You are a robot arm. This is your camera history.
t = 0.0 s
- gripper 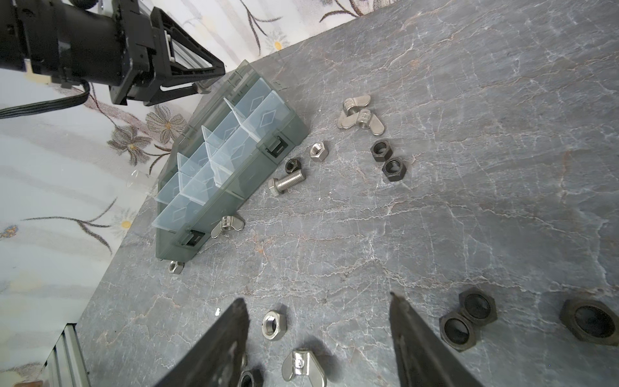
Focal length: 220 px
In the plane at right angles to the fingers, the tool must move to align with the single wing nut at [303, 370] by one centimetre left and thirteen centimetres down.
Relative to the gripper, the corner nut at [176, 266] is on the left.
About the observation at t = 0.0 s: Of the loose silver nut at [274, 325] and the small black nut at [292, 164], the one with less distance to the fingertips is the loose silver nut.
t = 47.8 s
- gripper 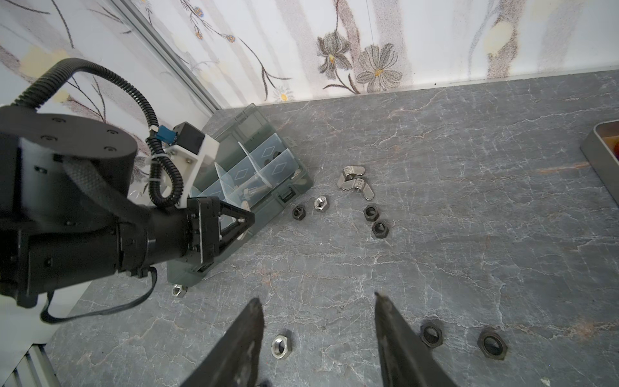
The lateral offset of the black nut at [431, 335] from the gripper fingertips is twelve centimetres right.
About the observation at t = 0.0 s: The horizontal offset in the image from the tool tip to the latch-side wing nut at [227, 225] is thirteen centimetres left.
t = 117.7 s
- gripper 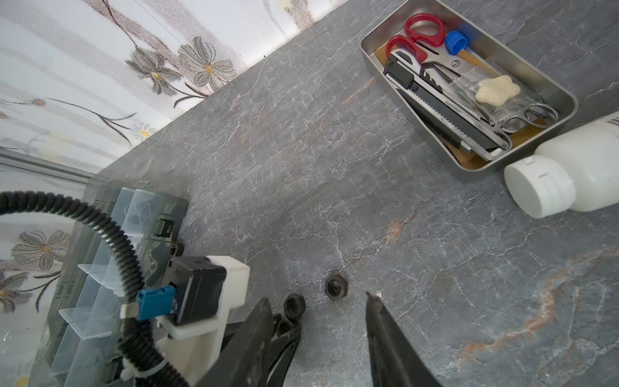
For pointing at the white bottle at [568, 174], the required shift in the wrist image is up.
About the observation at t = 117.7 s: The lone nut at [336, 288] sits fourteen centimetres from the gripper's fingertips.
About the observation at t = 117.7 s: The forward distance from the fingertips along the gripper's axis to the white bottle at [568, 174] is six centimetres.
